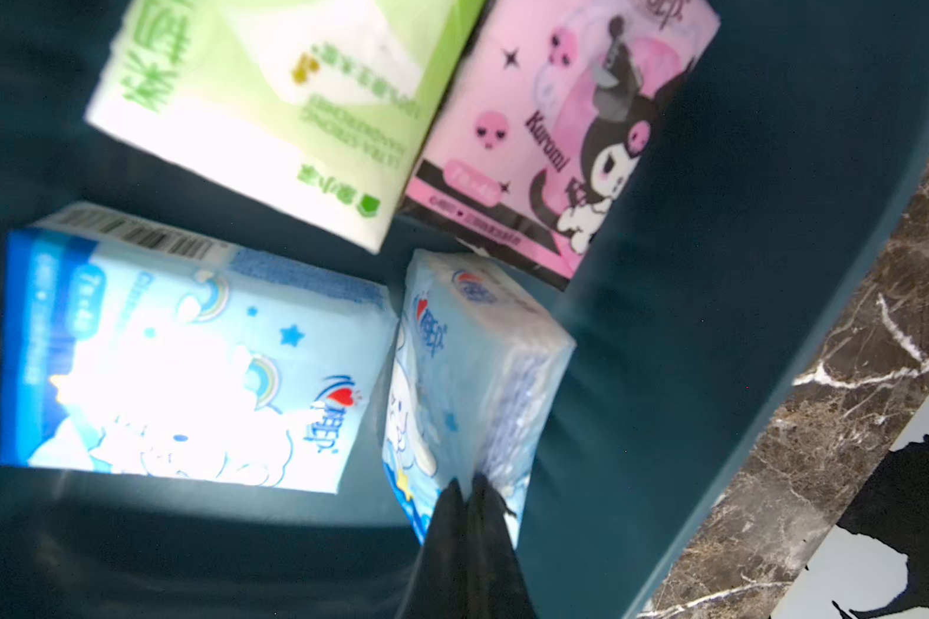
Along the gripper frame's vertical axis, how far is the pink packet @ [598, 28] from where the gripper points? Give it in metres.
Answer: Up by 0.094 m.
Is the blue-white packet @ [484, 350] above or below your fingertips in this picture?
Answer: Above.
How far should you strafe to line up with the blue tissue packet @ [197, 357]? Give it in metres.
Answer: Left by 0.057 m.
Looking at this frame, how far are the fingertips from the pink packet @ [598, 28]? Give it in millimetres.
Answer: 103 mm.
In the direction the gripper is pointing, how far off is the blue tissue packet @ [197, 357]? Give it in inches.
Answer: 0.2 in.
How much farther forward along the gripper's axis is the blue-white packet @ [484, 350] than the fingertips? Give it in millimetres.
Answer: 6 mm.
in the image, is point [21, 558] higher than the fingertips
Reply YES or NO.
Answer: NO.
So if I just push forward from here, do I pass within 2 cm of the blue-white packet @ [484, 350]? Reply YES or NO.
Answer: NO.
